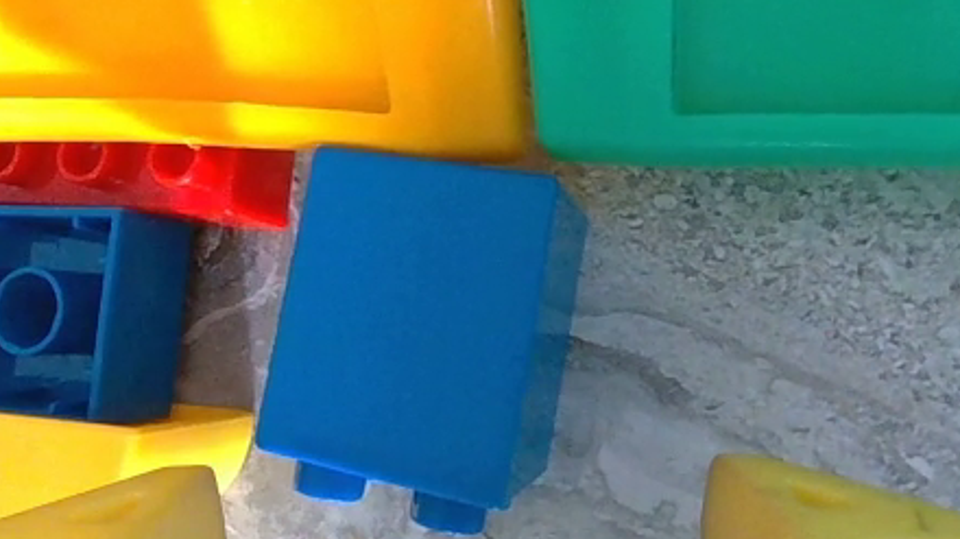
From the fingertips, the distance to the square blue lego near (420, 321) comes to 2 centimetres.
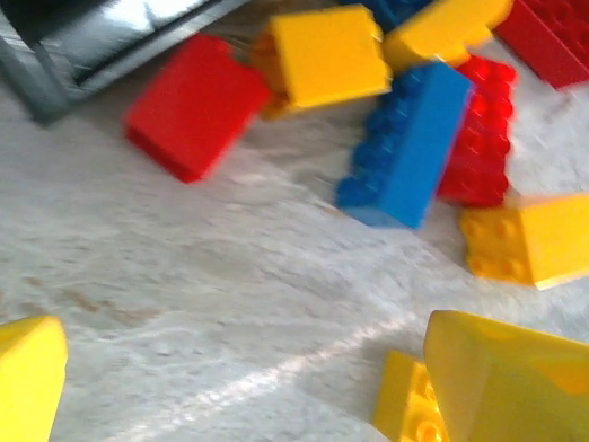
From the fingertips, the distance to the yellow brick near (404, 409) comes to 11 centimetres.
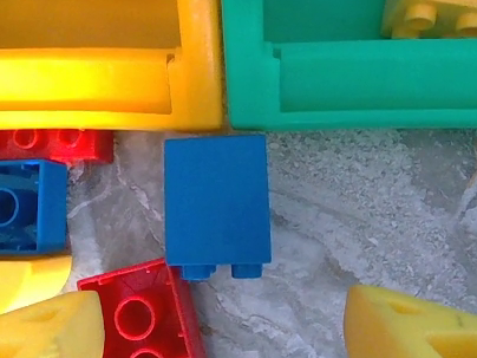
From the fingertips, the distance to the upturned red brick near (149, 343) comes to 6 centimetres.
